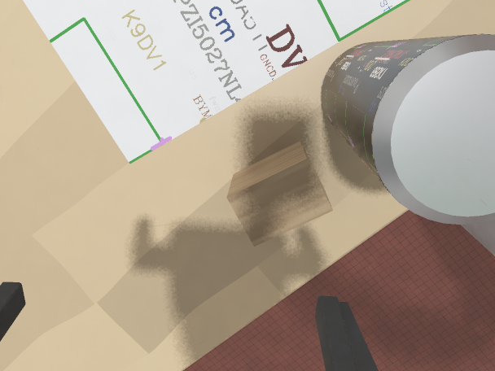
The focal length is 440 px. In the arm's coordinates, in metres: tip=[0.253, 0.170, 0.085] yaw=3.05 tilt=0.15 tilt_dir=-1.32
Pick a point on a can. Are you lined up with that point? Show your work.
Can: at (422, 120)
Going straight down, the gripper lands at: (222, 166)
Gap right in the image ≈ 0.066 m
Gap up in the image ≈ 0.051 m
Image right, in the arm's axes = (cos(yaw), sin(yaw)) = (cos(3.05), sin(3.05)) = (-0.996, 0.091)
Image up, in the arm's axes = (-sin(yaw), cos(yaw)) = (-0.091, -0.996)
Move = gap right * image right + gap up * image up = 0.066 * (-0.996, 0.091) + 0.051 * (-0.091, -0.996) = (-0.070, -0.045) m
Target = tip + move = (0.253, 0.170) + (-0.070, -0.045) = (0.183, 0.125) m
Length of the move = sqrt((-0.070)^2 + (-0.045)^2) = 0.083 m
Lined up (within 0.02 m)? 0.083 >= 0.02, so no
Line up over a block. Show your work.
Block: at (278, 194)
Going straight down, the gripper lands at: (222, 166)
Gap right in the image ≈ 0.032 m
Gap up in the image ≈ -0.001 m
Image right, in the arm's axes = (cos(yaw), sin(yaw)) = (cos(3.05), sin(3.05)) = (-0.996, 0.091)
Image up, in the arm's axes = (-sin(yaw), cos(yaw)) = (-0.091, -0.996)
Move = gap right * image right + gap up * image up = 0.032 * (-0.996, 0.091) + (-0.001) * (-0.091, -0.996) = (-0.032, 0.004) m
Target = tip + move = (0.253, 0.170) + (-0.032, 0.004) = (0.221, 0.174) m
Length of the move = sqrt((-0.032)^2 + 0.004^2) = 0.032 m
Already lined up (within 0.02 m)? 0.032 >= 0.02, so no
